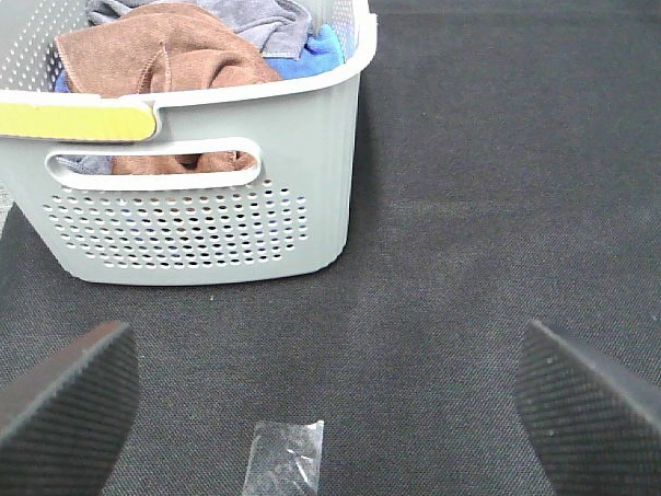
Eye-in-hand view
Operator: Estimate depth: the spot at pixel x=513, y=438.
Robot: About 0.356 m
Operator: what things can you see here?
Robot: basket, cloths, clear plastic piece, gripper fingers
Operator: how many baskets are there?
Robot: there's just one basket.
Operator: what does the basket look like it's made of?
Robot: plastic
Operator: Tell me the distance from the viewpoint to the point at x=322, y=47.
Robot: About 0.545 m
